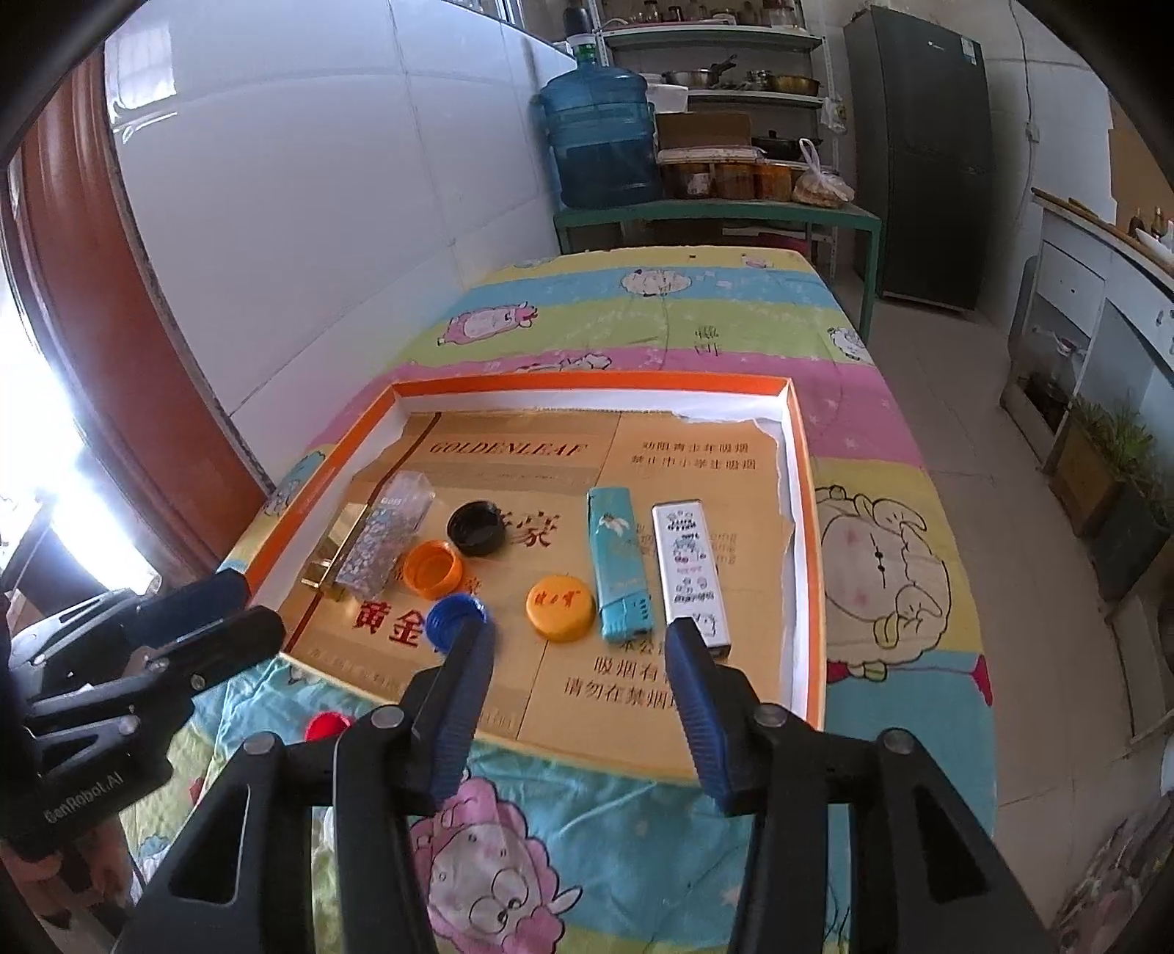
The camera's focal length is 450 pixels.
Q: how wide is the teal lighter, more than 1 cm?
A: yep
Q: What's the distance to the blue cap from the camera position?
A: 20.1 cm
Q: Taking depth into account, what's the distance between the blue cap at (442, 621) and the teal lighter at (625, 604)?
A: 8.6 cm
